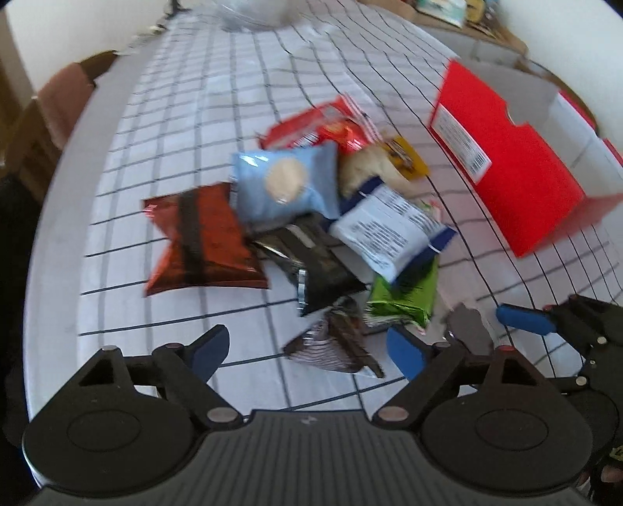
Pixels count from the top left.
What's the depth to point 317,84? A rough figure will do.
37 cm.
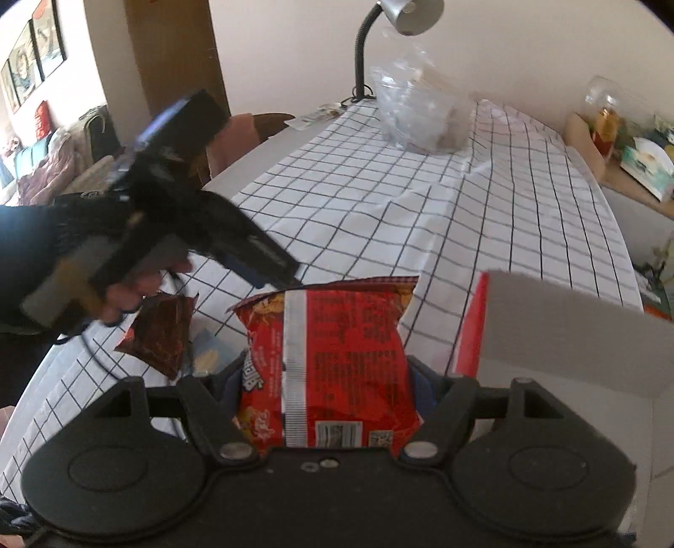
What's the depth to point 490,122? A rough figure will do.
66 cm.
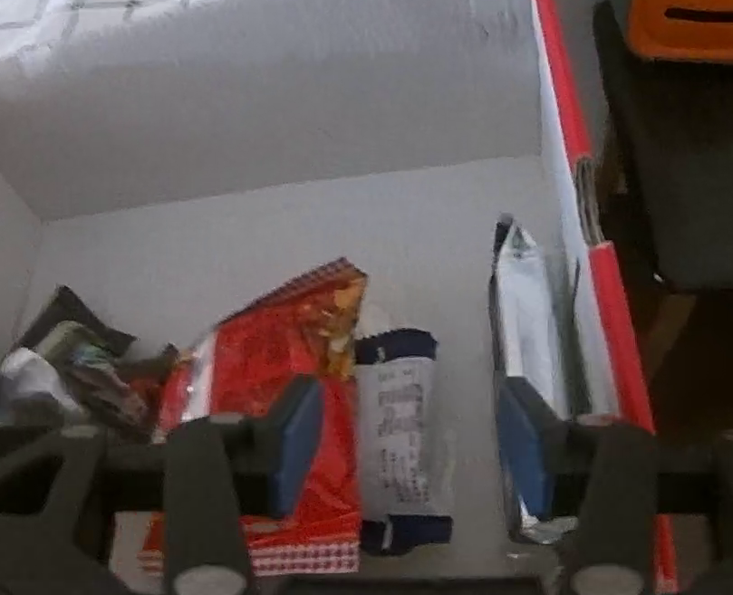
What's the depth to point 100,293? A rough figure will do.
32 cm.
